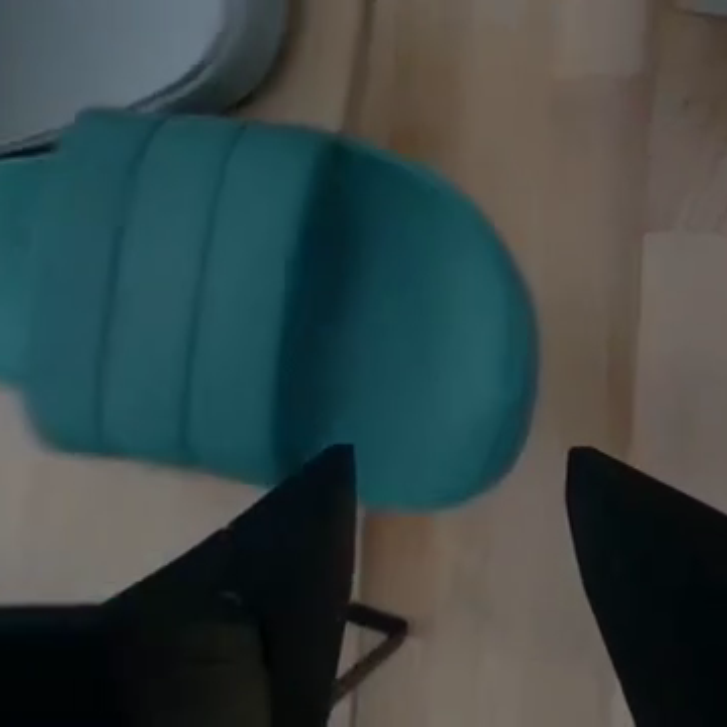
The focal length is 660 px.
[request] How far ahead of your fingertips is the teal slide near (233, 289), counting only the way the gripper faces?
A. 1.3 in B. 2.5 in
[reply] B
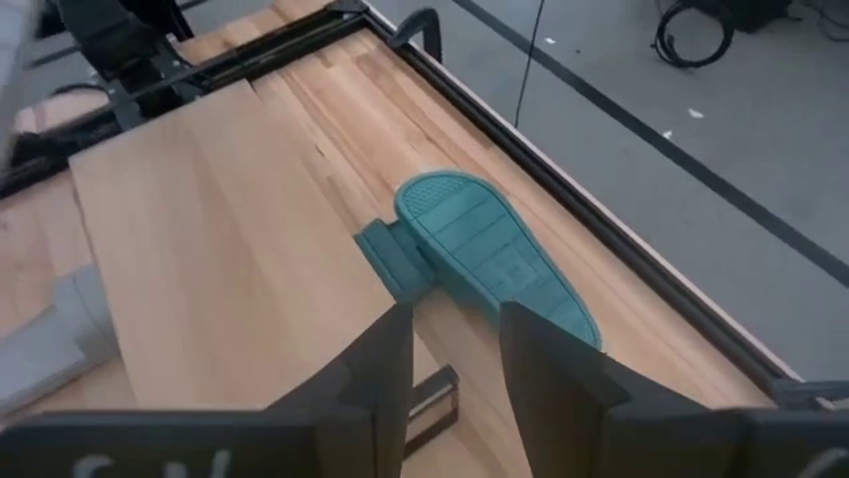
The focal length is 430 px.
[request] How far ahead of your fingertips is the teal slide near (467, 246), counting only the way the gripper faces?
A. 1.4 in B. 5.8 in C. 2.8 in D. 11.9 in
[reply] D
